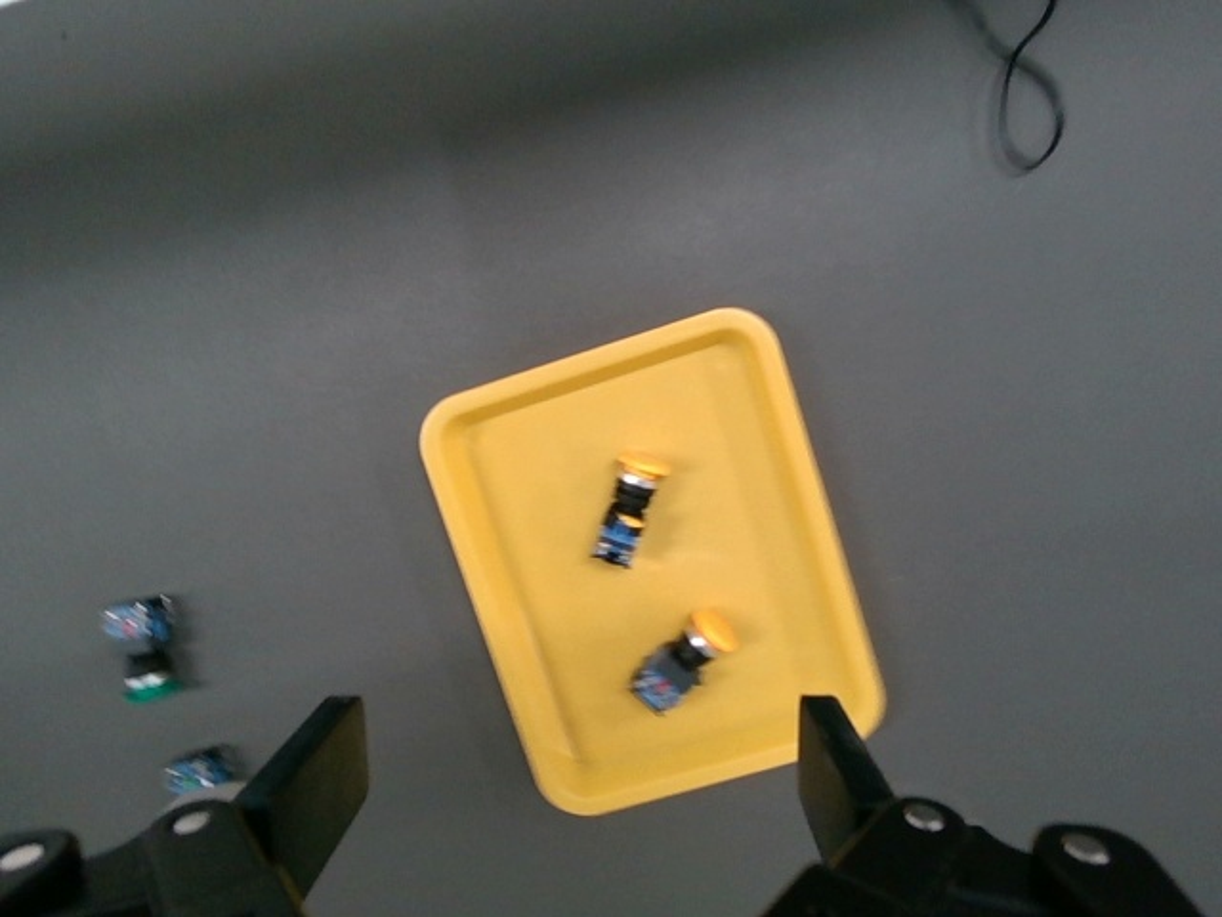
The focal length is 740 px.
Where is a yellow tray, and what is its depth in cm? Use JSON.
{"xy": [694, 392], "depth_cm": 54.4}
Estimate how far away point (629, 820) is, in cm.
58.7
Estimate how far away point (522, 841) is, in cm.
59.5
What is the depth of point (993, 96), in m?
0.508
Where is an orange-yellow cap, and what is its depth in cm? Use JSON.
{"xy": [711, 625], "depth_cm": 54.6}
